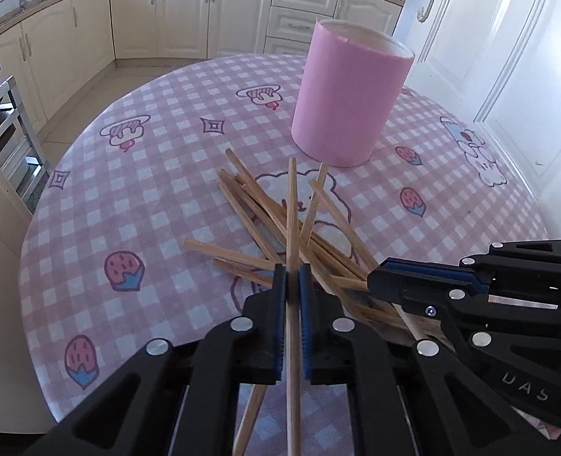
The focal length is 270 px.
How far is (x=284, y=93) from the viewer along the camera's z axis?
278 millimetres

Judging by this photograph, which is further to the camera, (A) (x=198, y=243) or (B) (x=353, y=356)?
(A) (x=198, y=243)

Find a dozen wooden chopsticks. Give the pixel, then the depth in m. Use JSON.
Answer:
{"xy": [272, 214], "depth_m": 0.175}

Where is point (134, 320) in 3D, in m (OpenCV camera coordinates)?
(-0.083, 0.054, 0.132)

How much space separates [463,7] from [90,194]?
32.26 inches

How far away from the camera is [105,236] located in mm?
156

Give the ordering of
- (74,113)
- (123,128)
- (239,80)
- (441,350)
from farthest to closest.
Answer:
1. (74,113)
2. (239,80)
3. (123,128)
4. (441,350)

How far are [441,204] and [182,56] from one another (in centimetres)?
198.6

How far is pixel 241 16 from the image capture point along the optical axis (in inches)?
51.56

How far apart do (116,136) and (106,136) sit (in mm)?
12

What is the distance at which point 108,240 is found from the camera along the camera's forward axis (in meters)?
0.155

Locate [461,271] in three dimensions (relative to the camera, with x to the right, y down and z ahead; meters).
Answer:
(0.082, 0.022, 0.104)

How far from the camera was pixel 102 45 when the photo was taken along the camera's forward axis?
1.274 meters

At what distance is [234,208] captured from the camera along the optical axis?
0.179 meters

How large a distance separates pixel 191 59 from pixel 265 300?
2.016 metres

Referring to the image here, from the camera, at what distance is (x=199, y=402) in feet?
0.169

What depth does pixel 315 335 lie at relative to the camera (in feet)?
0.256

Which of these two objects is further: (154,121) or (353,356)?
(154,121)
